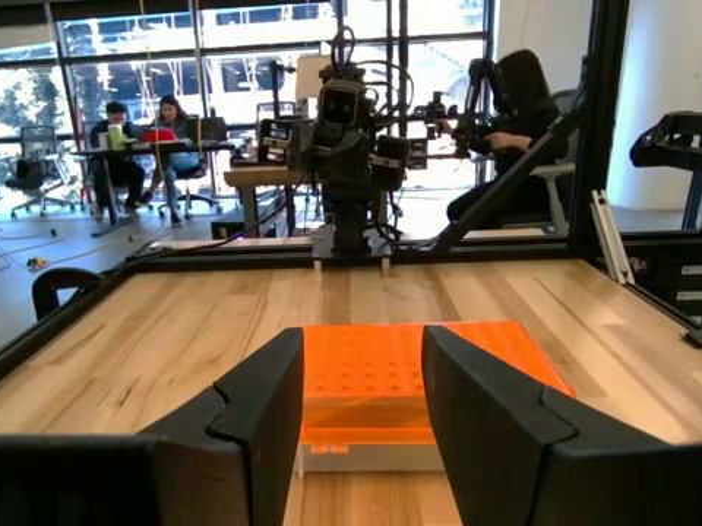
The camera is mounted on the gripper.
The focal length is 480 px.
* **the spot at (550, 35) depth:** 3.574 meters
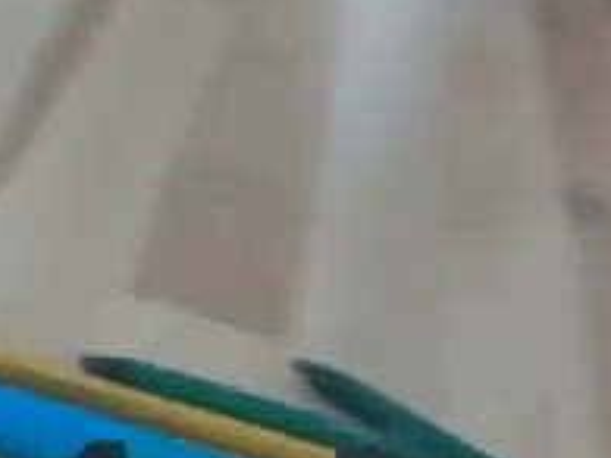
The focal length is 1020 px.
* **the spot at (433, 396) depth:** 0.278 meters
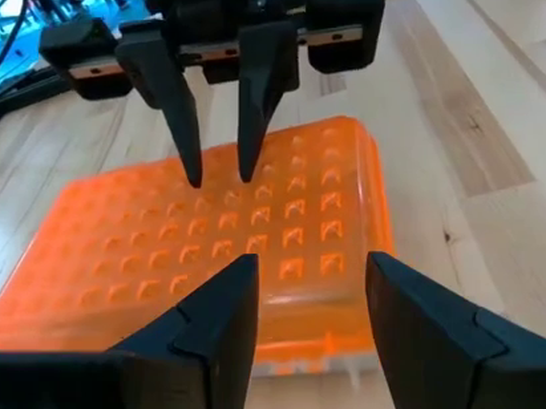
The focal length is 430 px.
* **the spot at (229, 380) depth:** 0.071 meters
